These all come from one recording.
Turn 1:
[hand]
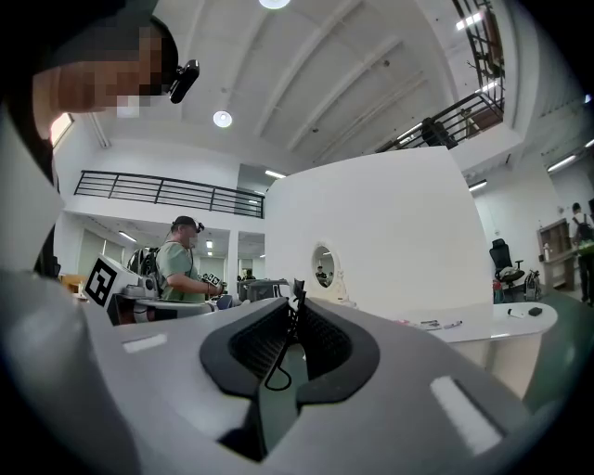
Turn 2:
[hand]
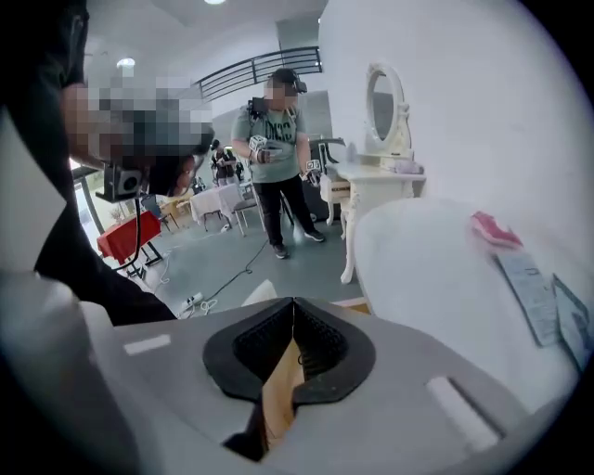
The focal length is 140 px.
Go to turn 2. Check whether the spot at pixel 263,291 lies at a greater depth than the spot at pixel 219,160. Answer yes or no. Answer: no
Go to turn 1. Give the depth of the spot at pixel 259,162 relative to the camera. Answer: Depth: 465 cm.
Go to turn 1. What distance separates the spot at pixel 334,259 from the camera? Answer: It's 168 cm away.
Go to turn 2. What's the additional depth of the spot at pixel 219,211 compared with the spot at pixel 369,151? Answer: Roughly 102 cm.
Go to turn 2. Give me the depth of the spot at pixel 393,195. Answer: Roughly 67 cm from the viewpoint.
